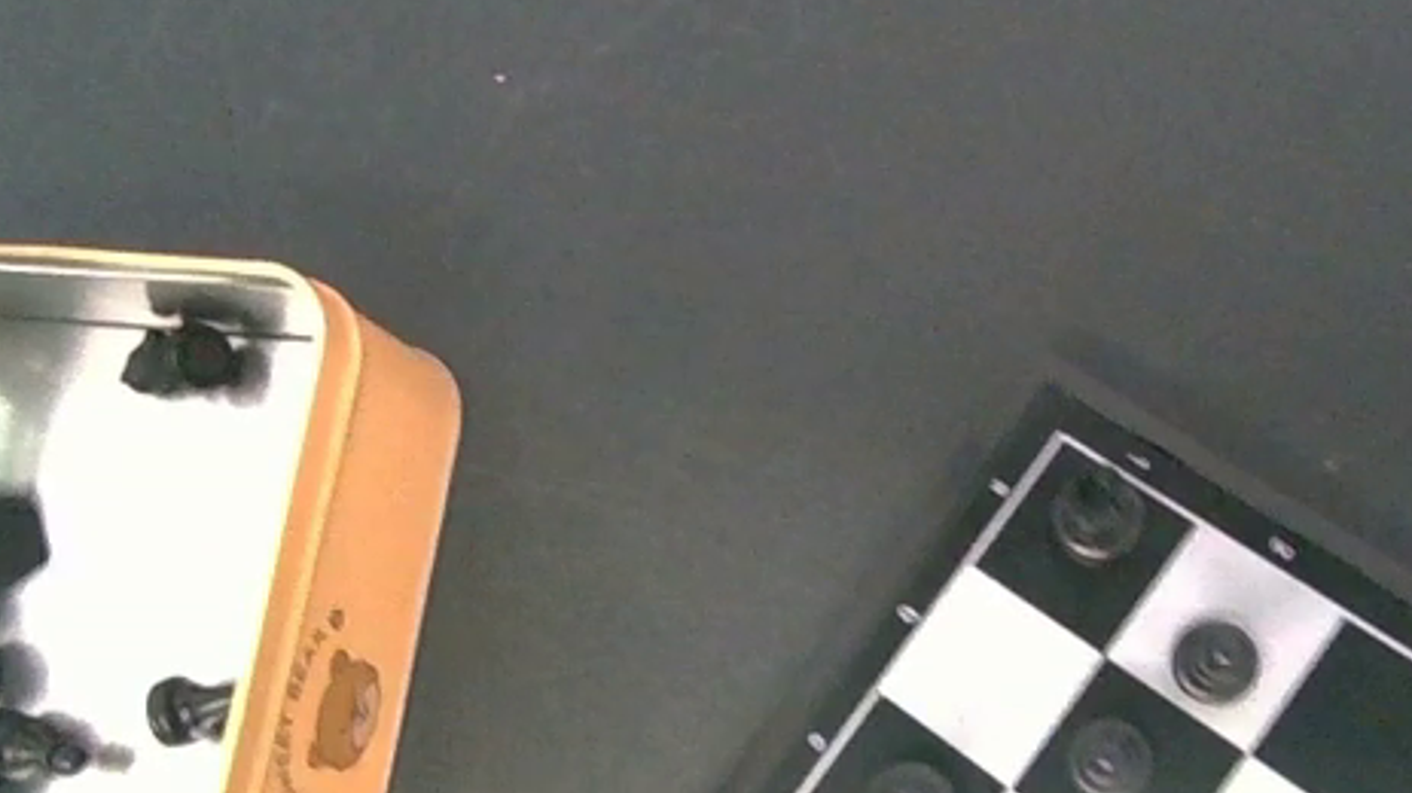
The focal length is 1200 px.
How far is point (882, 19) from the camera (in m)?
0.290
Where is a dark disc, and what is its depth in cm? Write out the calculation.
Position in the image: (1215, 660)
Edges: (1172, 661), (1257, 661)
Apparent size = 1257 - 1172 = 85 px
Actual size ~ 1.5 cm
Distance = focal length * actual size / apparent size = 1200 * 1.5 / 85 = 21.2 cm
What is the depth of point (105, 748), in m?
0.298
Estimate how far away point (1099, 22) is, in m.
0.276
